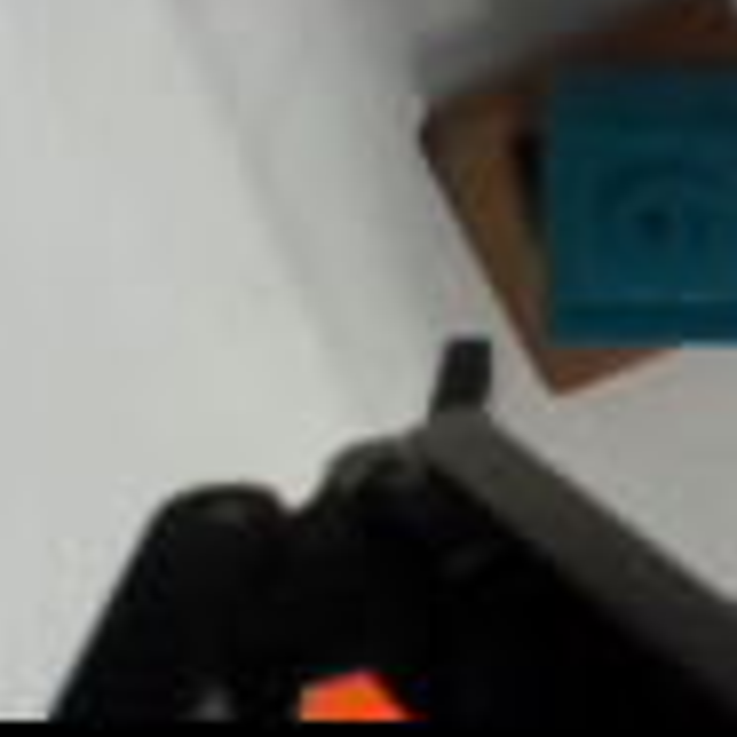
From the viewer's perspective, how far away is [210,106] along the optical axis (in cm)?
28.9

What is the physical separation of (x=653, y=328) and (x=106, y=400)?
0.657 ft

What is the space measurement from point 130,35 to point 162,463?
0.14m

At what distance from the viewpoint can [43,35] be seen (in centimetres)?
29.0

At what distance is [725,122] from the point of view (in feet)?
0.58

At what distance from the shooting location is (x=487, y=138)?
0.784 feet

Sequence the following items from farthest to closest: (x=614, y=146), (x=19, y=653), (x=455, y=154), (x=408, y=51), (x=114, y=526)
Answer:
(x=19, y=653) → (x=114, y=526) → (x=408, y=51) → (x=455, y=154) → (x=614, y=146)

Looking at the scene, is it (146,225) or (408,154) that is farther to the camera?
(146,225)

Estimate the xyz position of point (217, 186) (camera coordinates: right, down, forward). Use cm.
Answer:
(-4.5, -5.6, 29.9)

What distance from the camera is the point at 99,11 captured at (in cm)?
28.4

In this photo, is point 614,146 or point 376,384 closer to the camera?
point 614,146

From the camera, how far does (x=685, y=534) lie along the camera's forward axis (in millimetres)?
319

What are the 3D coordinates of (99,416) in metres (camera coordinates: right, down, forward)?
(-0.085, 0.014, 0.341)

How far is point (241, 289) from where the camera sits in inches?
12.30

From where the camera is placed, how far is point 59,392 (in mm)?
340

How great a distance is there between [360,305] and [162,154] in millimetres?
74

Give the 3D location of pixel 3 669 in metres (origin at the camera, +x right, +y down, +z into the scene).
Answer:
(-0.125, 0.105, 0.392)

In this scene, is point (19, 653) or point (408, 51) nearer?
point (408, 51)

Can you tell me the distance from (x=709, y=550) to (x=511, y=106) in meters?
0.17

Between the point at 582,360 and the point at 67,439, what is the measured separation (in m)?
0.18

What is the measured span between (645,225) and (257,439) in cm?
17.8

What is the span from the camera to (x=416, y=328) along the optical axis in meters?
0.31

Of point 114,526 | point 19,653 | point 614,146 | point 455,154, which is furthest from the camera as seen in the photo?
point 19,653
